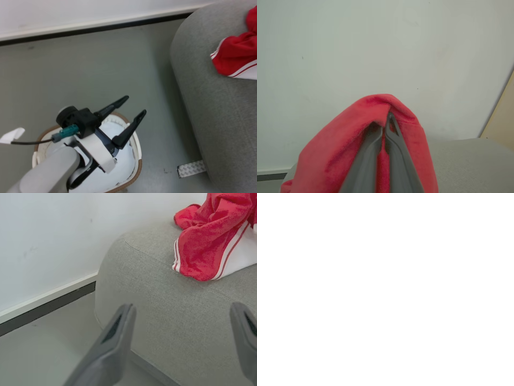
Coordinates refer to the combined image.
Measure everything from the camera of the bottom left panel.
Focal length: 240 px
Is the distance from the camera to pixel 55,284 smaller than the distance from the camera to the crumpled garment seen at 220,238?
No
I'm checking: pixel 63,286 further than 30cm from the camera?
Yes
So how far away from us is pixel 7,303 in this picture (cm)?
~64cm
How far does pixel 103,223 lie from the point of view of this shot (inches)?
~29in
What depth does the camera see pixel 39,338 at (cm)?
~67cm
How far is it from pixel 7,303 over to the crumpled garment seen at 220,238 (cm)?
~53cm
